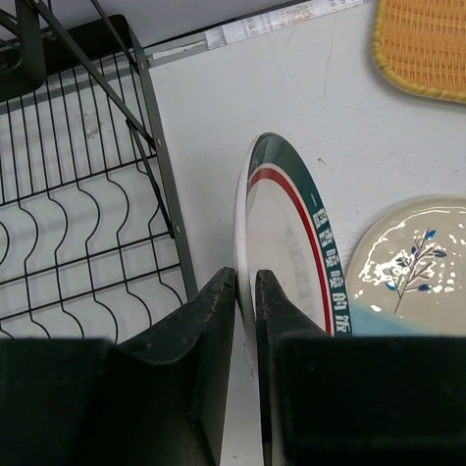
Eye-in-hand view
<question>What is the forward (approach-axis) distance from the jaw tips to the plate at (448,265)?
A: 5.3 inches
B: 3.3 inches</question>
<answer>A</answer>
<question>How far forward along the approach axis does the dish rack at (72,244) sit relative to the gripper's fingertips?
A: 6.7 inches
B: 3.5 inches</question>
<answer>A</answer>
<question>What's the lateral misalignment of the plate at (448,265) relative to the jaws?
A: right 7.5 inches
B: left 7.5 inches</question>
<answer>A</answer>
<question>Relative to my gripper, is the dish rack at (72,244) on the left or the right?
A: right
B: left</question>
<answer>B</answer>
